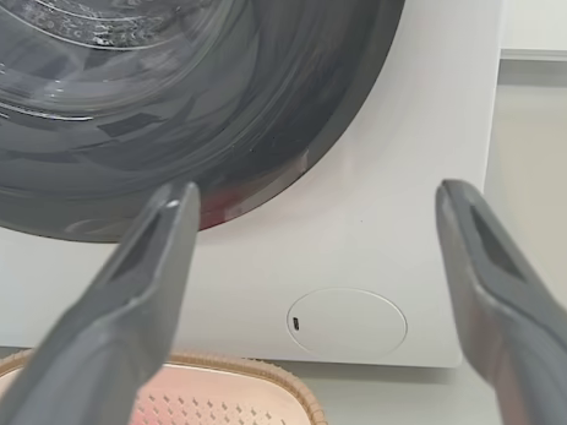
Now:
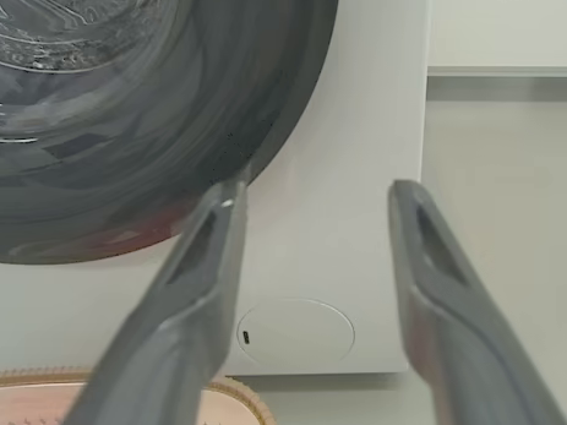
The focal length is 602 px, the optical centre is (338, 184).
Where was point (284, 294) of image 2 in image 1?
[337, 283]
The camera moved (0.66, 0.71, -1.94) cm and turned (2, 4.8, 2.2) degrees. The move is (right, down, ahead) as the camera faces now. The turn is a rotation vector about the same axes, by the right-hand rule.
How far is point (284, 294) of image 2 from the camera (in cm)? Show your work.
Same point in image 1: (337, 283)
Lens distortion: small
Corrected for the turn = (337, 283) rotated by (-2, -4.8, -2.2) degrees = (291, 306)
Shift in y = 306 - 294 = 12 px
Pixels from centre = 306 - 184 = 122 px
Depth = (focal length * move down - pixels from centre * move ahead) / shift = (602 * 0.71 - 122 * (-1.94)) / 12 = (427.42 - (-236.68)) / 12 = 664.1 / 12 = 55.3 cm
